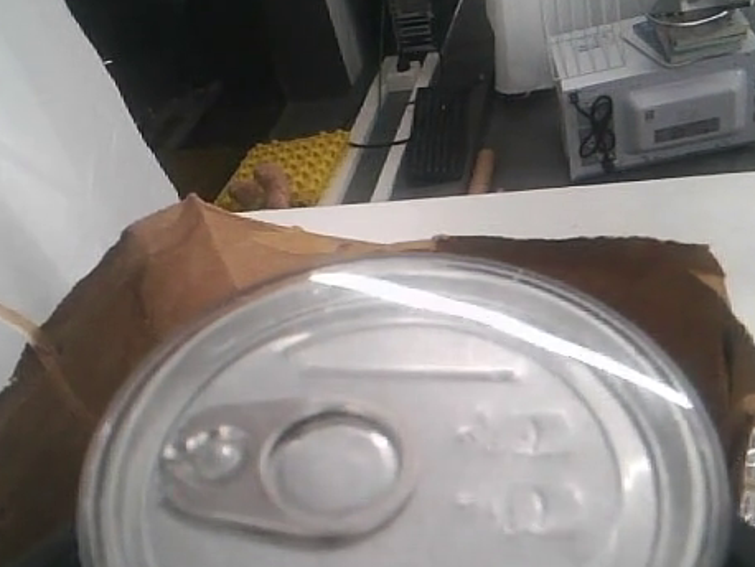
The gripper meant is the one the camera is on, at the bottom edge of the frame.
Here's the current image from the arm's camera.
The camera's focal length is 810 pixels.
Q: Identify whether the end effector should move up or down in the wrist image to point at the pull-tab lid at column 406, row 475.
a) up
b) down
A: a
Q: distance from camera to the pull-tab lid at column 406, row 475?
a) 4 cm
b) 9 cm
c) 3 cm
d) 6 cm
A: b
